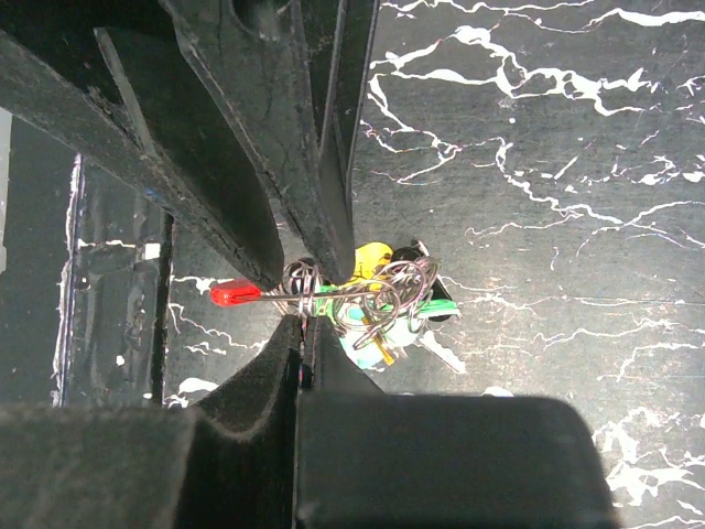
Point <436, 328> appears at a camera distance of 27.9 cm.
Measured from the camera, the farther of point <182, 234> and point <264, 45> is point <182, 234>.
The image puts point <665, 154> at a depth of 27.1 cm.
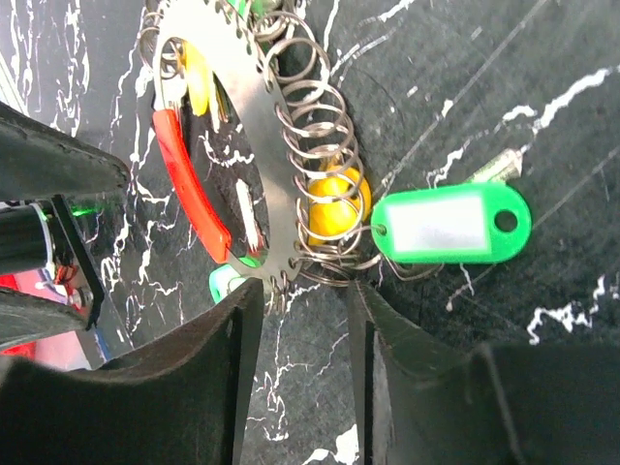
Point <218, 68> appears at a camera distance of 16.2 cm.
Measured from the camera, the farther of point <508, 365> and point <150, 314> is point <150, 314>.
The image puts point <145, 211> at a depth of 27.0 cm.
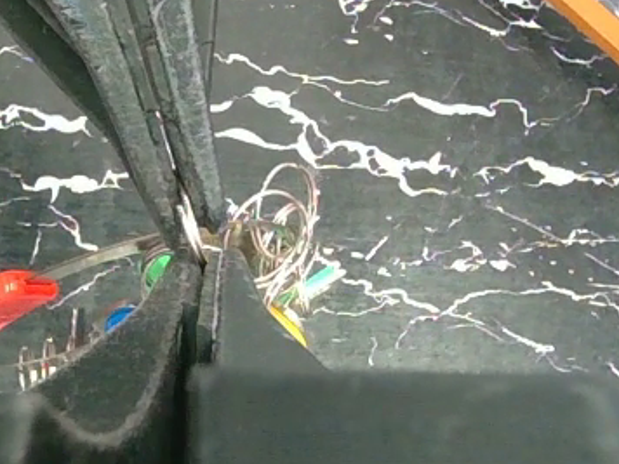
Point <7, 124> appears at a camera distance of 35.6 cm.
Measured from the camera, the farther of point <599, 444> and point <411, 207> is point <411, 207>.
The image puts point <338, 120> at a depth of 40.5 cm.
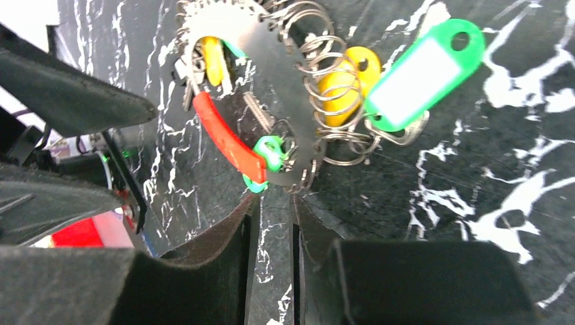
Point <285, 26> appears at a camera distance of 13.9 cm.
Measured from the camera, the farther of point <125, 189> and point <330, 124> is point <125, 189>.
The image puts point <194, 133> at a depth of 24.5 cm.
